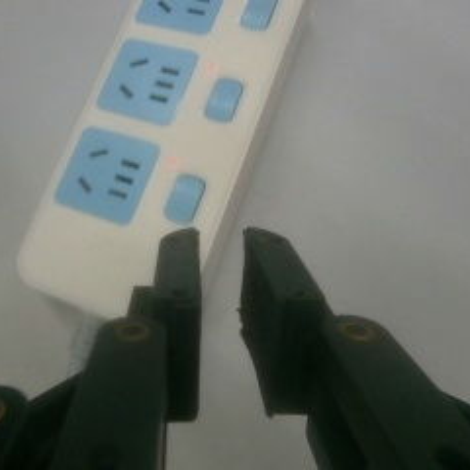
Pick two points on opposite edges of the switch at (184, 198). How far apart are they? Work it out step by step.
Physical size ≈ 1.8 cm
Edges: (176, 220), (193, 176)
Size in pixels = √((193 - 176)² + (220 - 176)²) = 47 px
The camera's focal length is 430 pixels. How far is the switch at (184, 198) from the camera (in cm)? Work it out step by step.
Depth = focal length × physical size / size in pixels = 430 × 1.8 / 47 = 16.5 cm
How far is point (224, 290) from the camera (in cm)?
17.6
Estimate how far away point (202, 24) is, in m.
0.17
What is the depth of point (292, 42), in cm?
17.5
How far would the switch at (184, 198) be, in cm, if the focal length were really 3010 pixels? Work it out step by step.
Depth = focal length × physical size / size in pixels = 3010 × 1.8 / 47 = 115.3 cm
